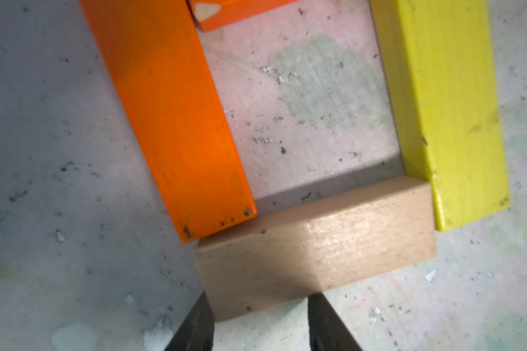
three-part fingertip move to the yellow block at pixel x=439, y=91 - Right: 0.06 meters, up: 0.07 meters and forward: 0.02 meters
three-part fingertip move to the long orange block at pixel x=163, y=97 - Left: 0.03 meters, up: 0.07 meters and forward: 0.01 meters
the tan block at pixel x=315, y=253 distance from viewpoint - 0.08 meters
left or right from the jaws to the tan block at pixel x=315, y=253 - Right
